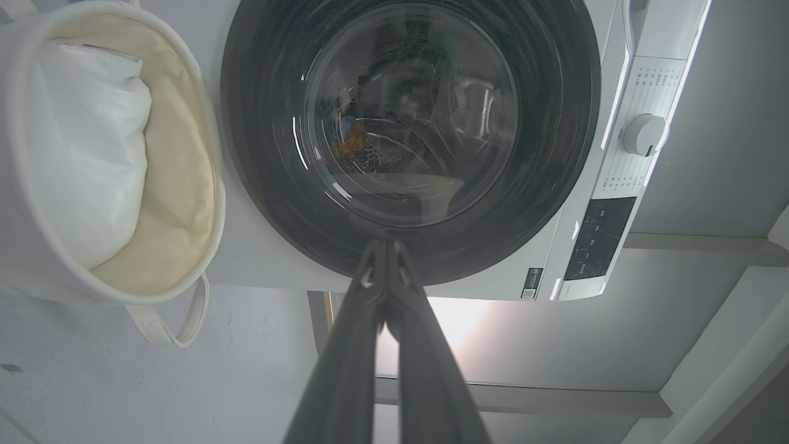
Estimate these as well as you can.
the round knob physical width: 0.042 metres
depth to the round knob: 0.356 metres
